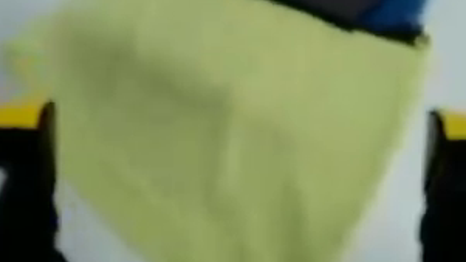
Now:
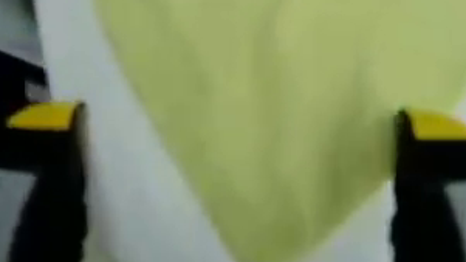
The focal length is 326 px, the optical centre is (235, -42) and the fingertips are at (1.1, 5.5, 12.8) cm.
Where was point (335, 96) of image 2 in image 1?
[278, 218]
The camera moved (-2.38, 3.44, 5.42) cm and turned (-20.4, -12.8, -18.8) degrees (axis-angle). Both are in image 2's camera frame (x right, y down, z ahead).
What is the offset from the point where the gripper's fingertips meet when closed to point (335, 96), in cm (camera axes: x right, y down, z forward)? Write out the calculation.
In image 1: (278, 218)
Lens distortion: too large to triangulate
Depth ≈ 12.6 cm
Right of the camera ≈ 4.3 cm
Down from the camera ≈ 5.9 cm
From the fingertips = (right, down, depth) − fingertips = (4.3, 5.9, 12.6) − (1.1, 5.5, 12.8) = (3.2, 0.4, -0.2) cm
Is that point where the fingertips would close? maybe
